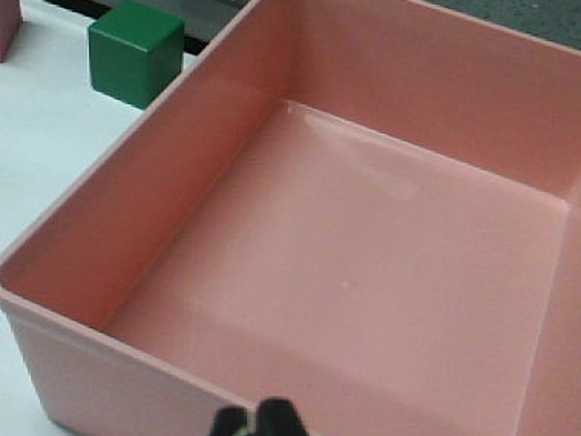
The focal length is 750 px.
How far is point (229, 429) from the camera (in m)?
0.102
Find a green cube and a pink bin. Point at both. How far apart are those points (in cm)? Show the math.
Green cube: at (135, 42), depth ≈ 50.2 cm
Pink bin: at (370, 218), depth ≈ 48.2 cm
Difference in the image plane ≈ 19.3 cm
Depth difference = 50.2 − 48.2 = 2.0 cm
Total distance = √(difference in the image plane² + depth difference²) = √(19.3² + 2.0²) = 19.4 cm
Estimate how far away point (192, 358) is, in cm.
39.5
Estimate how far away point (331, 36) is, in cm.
50.9
